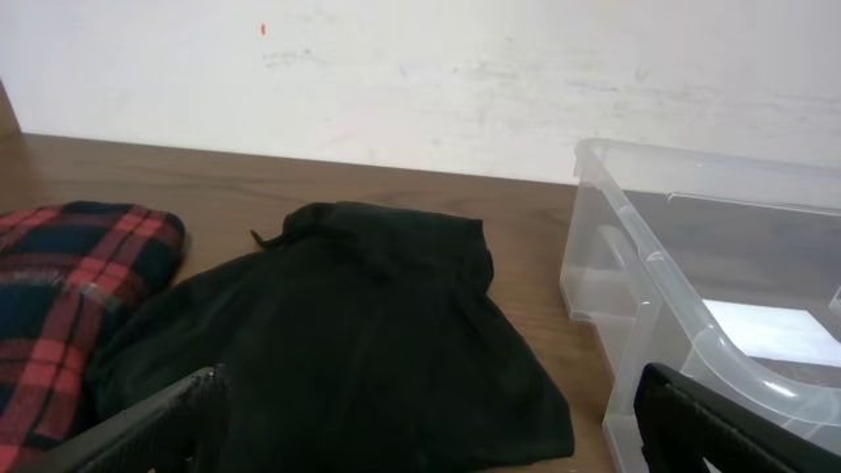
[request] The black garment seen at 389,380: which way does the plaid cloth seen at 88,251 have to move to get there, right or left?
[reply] right
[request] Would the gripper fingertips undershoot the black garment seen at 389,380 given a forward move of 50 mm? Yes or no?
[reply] Yes.
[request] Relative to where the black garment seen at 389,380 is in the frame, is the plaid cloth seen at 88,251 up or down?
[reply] up
